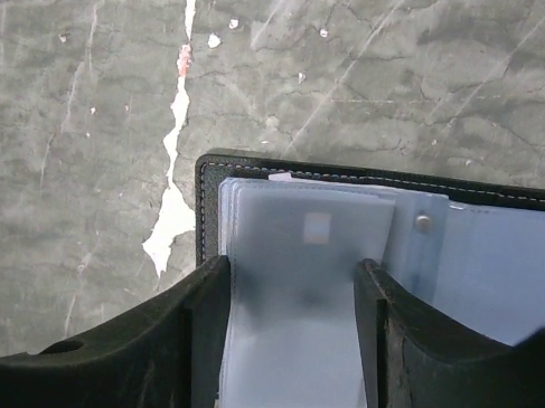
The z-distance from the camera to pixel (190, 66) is 149 millimeters.
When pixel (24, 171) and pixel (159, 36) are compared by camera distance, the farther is pixel (24, 171).
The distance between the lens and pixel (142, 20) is 148 millimeters.
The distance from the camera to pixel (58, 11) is 155 millimeters.
